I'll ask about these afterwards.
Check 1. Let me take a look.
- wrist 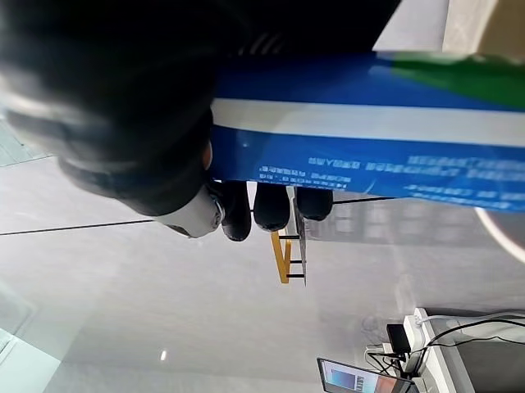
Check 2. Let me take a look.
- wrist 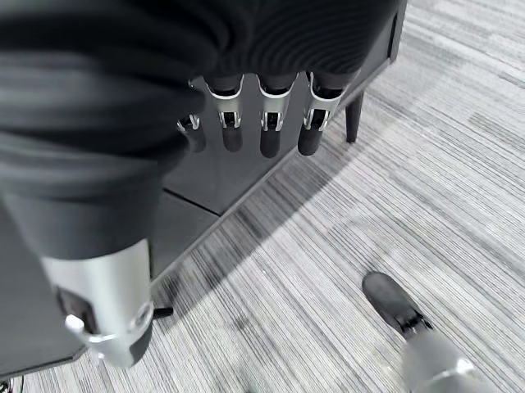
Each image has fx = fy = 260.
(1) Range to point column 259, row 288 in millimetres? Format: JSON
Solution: {"estimate_mm": 613}
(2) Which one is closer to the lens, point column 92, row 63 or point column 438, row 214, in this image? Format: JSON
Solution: {"estimate": "point column 92, row 63"}
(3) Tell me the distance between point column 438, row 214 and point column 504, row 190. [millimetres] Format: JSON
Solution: {"estimate_mm": 127}
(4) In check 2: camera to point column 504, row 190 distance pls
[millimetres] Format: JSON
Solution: {"estimate_mm": 506}
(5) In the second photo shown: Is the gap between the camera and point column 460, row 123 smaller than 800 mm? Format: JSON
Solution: {"estimate": true}
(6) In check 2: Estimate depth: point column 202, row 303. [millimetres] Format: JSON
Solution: {"estimate_mm": 654}
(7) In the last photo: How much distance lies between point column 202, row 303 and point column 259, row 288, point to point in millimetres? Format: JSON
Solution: {"estimate_mm": 156}
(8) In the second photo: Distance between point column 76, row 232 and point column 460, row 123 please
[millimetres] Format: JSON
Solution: {"estimate_mm": 744}
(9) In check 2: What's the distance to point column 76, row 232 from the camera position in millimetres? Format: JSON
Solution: {"estimate_mm": 60}
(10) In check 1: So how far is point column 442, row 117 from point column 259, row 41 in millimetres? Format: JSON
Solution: {"estimate_mm": 51}
